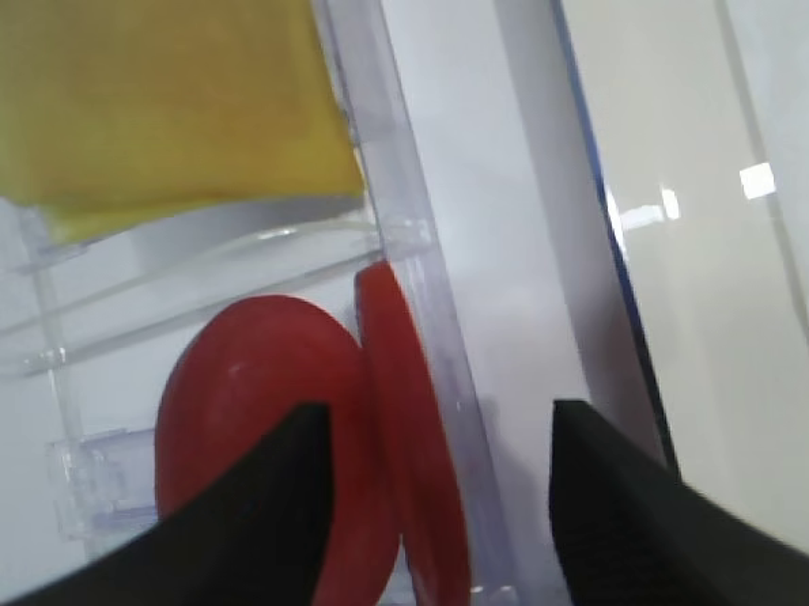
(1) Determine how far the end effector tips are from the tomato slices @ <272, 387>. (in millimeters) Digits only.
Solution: 55
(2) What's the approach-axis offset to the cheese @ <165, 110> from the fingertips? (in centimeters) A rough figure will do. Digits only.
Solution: 6
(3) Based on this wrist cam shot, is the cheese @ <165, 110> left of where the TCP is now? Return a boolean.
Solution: True
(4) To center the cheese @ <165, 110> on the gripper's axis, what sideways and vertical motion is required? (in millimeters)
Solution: left by 63, up by 53
